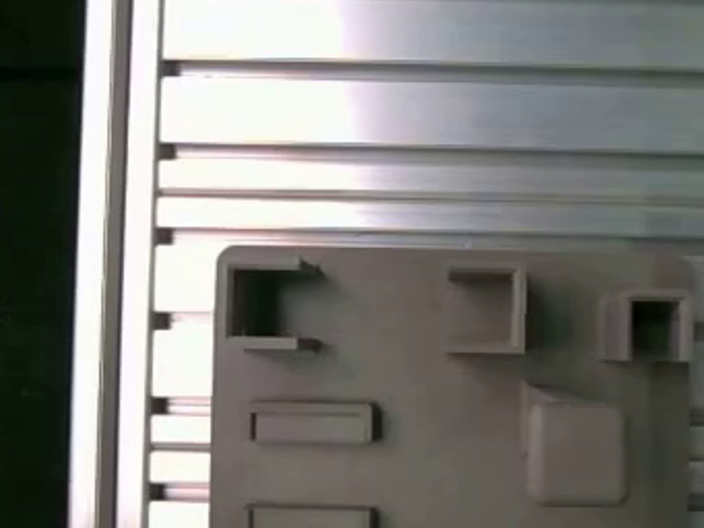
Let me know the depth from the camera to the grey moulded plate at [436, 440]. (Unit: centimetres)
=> Around 36.7 centimetres.
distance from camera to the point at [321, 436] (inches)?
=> It's 14.4 inches away.
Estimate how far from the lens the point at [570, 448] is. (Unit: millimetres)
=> 225 millimetres, roughly.
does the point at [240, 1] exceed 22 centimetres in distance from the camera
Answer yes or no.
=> Yes
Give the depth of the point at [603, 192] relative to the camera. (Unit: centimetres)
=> Close to 37.4 centimetres.
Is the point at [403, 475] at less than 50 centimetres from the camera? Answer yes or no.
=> Yes
